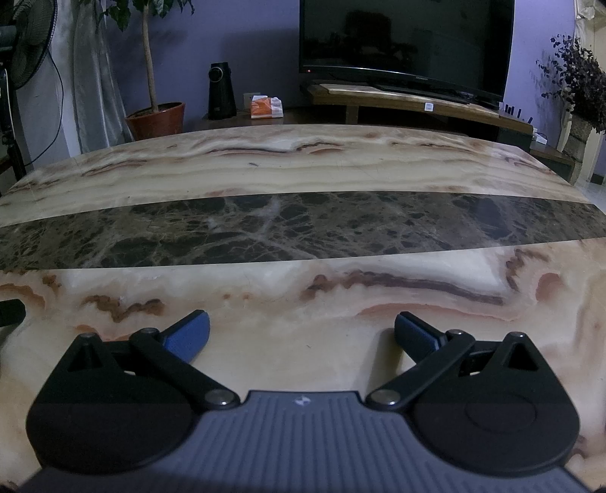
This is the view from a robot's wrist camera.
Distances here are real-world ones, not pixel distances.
| distance the spot at pixel [180, 52] to the spot at pixel [457, 108] | 131 centimeters |
| est. distance the spot at pixel [517, 165] to the spot at pixel [351, 133] | 34 centimeters |
| estimated 3D distance, the spot at pixel [397, 241] to the spot at pixel [331, 7] | 109 centimeters |
| the spot at pixel [397, 241] depth (from camera) | 22 centimeters |
| depth order the spot at pixel [180, 52] vs the spot at pixel [367, 213] - farther | the spot at pixel [180, 52] |
| the spot at pixel [517, 165] z-depth | 42 centimeters |
| the spot at pixel [457, 108] range from camera | 96 centimeters |
